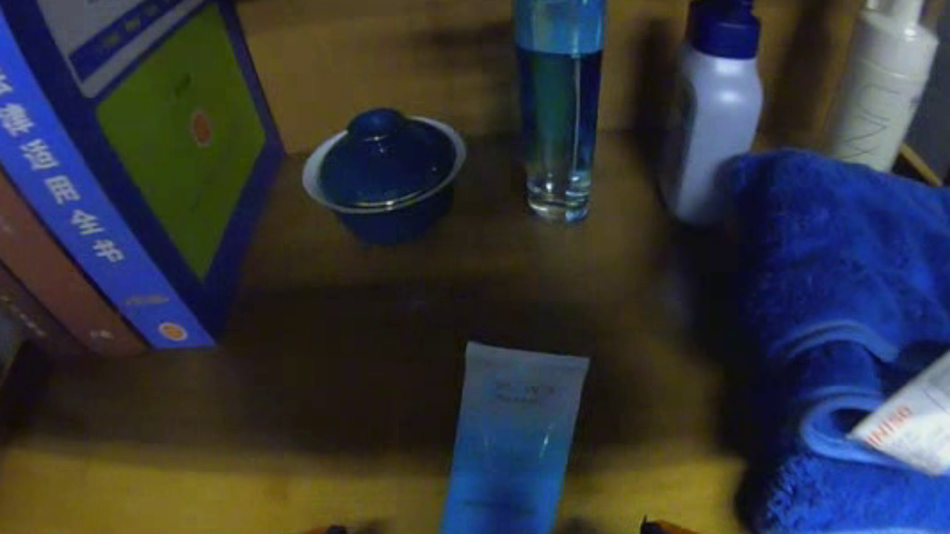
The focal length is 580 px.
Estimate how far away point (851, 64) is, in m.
0.22
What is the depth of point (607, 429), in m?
0.21
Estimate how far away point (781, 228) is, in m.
0.17
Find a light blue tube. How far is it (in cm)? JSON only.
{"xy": [518, 404], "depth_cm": 21.1}
